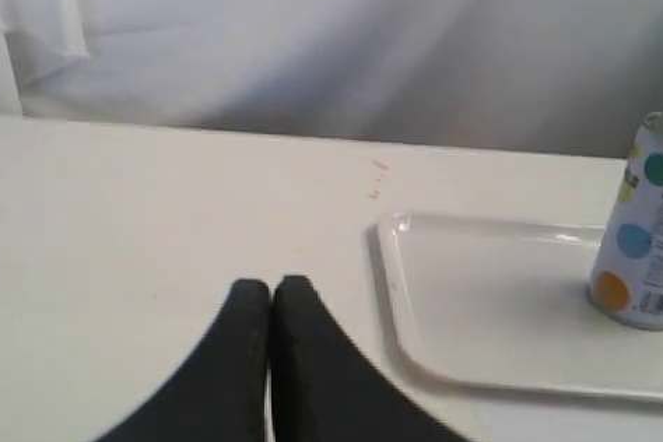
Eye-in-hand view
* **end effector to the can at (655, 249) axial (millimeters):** 301
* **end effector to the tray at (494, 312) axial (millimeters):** 312
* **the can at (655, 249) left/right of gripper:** right
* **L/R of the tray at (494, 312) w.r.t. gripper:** right
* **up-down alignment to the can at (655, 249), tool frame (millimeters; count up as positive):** -133
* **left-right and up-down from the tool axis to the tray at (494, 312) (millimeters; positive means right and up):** (156, -187)
